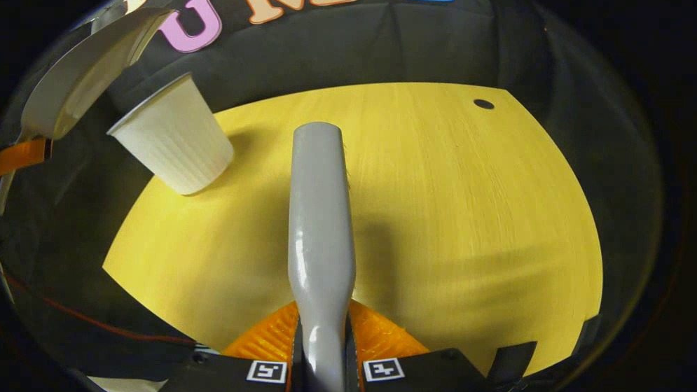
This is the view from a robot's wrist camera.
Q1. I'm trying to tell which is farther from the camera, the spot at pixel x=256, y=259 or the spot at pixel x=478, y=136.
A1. the spot at pixel x=478, y=136

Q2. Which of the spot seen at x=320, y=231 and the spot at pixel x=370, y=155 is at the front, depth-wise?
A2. the spot seen at x=320, y=231

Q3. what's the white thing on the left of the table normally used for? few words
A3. holding drinks

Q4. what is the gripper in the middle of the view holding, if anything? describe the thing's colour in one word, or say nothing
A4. grey

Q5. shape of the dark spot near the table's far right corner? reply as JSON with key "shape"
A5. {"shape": "oval"}

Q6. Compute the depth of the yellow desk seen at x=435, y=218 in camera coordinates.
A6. 10.5 inches

